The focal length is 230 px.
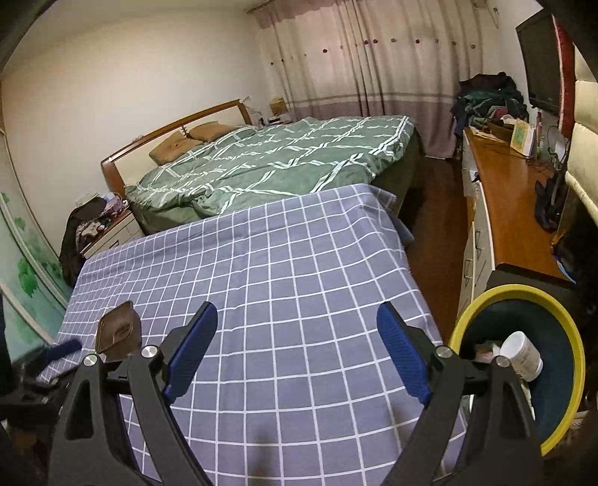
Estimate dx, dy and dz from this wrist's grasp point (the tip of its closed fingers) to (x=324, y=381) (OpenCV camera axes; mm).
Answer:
(19, 65, 20)

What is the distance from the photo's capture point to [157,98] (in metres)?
1.725

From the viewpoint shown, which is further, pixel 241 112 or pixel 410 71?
pixel 241 112

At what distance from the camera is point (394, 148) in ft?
3.424

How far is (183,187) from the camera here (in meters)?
1.275

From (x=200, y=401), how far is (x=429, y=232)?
5.054ft

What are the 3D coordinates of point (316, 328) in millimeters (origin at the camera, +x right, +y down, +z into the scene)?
(17, 72, 189)

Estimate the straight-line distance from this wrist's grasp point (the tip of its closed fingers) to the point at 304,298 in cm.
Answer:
9.0

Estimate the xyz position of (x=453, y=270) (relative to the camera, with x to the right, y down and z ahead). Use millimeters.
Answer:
(871, 142, 1051)

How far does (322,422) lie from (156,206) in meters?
1.476

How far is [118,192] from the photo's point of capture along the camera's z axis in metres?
1.639

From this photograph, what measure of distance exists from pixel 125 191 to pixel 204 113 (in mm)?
1273

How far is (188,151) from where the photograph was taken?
6.092 feet

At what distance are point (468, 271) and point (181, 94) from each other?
2.906m

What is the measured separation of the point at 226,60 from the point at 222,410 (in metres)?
3.348

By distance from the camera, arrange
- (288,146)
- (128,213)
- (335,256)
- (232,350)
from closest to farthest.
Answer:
1. (232,350)
2. (335,256)
3. (288,146)
4. (128,213)

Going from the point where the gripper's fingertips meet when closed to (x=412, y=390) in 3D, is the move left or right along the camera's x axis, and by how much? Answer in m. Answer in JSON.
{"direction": "right", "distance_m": 0.042}

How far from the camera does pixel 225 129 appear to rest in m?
2.212

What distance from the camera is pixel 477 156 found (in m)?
0.805

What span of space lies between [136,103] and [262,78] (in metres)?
1.903

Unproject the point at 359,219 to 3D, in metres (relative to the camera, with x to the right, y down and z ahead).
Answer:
(0.077, -0.031, 0.272)

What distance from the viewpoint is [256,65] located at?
8.326 feet

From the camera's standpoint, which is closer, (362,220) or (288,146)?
(362,220)

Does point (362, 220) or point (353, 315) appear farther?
point (362, 220)

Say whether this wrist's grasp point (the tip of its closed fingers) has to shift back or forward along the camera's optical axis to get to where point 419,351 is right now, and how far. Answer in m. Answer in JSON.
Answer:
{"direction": "back", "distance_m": 0.058}

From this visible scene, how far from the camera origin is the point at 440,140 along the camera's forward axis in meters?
2.016

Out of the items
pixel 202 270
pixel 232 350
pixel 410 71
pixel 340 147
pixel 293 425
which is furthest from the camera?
pixel 410 71
